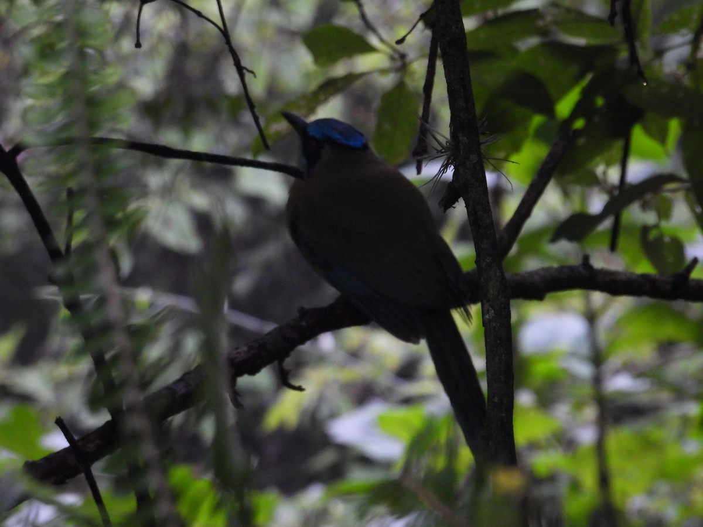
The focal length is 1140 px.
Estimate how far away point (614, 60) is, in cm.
68.9
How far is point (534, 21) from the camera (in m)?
0.68
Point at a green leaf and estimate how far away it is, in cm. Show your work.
Position in the image: (610, 208)
Endpoints: (549, 241), (675, 175)
Size in the image = √((675 - 549)² + (241 - 175)²) = 142 px
Real size ≈ 8.2 cm
Depth = focal length × real size / size in the image = 1140 × 8.2 / 142 = 65.8 cm
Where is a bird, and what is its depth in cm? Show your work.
Position in the image: (383, 255)
Endpoints: (287, 112), (487, 463)
Size in the image = √((487 - 287)² + (463 - 112)²) = 404 px
Real size ≈ 31.0 cm
Depth = focal length × real size / size in the image = 1140 × 31.0 / 404 = 87.5 cm
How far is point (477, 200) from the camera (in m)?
0.48
